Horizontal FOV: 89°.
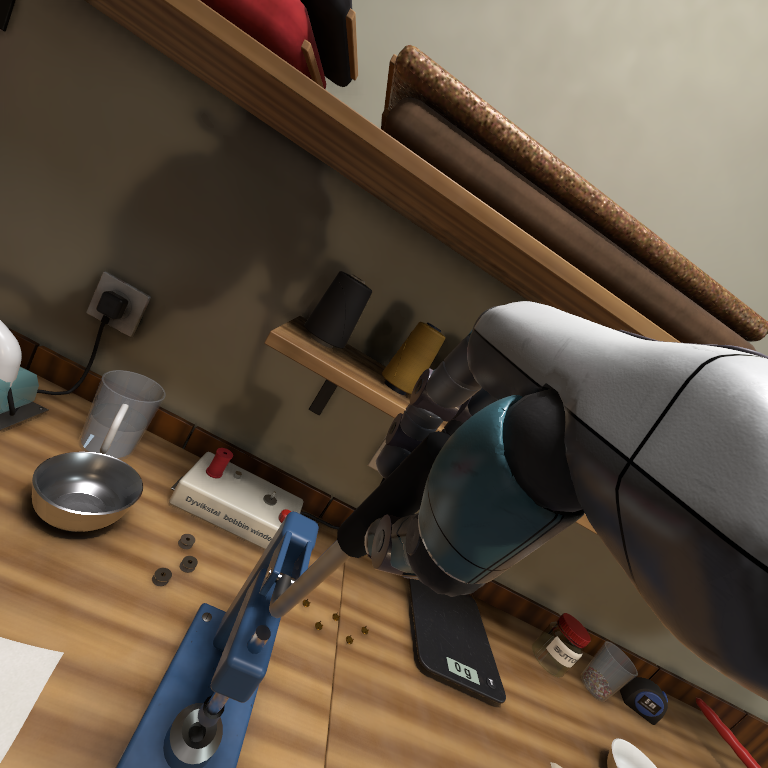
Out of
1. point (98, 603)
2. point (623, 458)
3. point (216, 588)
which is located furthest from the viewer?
point (216, 588)

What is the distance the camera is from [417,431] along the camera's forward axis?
0.679 feet

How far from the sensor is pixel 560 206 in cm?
46.4

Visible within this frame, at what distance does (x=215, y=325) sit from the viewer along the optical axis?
711 mm

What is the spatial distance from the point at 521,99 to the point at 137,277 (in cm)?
71.1

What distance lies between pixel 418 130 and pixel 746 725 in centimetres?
157.3

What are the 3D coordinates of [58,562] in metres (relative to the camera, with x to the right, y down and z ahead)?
(-0.379, 0.208, 0.454)

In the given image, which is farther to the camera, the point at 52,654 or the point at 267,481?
the point at 267,481

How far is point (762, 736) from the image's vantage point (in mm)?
1017

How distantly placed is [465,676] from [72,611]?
554 mm

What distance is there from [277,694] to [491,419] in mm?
531

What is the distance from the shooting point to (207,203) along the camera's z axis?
0.657 metres

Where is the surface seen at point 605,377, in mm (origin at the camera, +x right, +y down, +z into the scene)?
(47, -1, 83)

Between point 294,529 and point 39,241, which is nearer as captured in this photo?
point 294,529

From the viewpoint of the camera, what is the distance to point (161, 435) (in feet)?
2.463

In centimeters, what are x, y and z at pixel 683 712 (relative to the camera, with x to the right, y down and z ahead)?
(71.3, 78.2, 92.9)

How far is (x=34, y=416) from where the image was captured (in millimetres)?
614

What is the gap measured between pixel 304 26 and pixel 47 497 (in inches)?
25.05

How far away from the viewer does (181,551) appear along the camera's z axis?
0.557m

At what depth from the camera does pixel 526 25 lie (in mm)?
604

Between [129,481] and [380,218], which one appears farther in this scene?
[380,218]

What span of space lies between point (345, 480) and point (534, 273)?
20.78 inches

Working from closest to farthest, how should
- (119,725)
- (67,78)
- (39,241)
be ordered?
(119,725)
(67,78)
(39,241)
